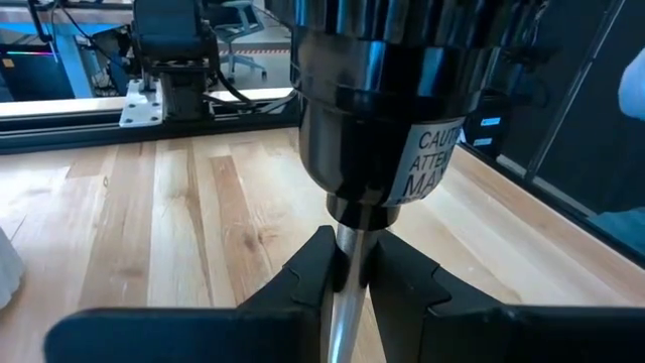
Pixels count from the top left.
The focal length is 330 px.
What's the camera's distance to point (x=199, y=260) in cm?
around 25.8 cm

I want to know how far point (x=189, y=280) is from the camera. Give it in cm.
around 24.2 cm

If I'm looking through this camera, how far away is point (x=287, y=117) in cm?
around 46.7 cm

